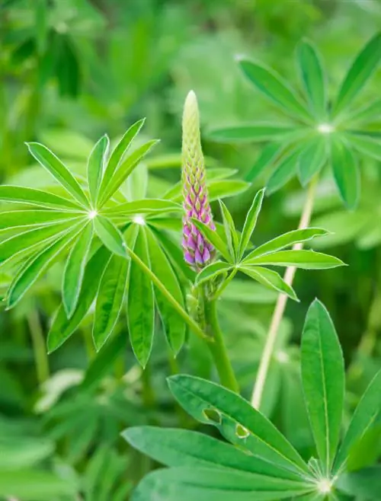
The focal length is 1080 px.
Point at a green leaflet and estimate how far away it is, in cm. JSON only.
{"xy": [196, 451], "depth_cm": 53.6}
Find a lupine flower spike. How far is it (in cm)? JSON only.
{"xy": [194, 189], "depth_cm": 54.9}
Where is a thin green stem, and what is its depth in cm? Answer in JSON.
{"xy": [281, 307], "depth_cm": 66.3}
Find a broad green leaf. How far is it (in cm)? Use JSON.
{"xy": [322, 381], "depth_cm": 56.0}
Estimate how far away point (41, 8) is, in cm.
83.5
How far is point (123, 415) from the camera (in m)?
0.833
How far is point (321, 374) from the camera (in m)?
0.559
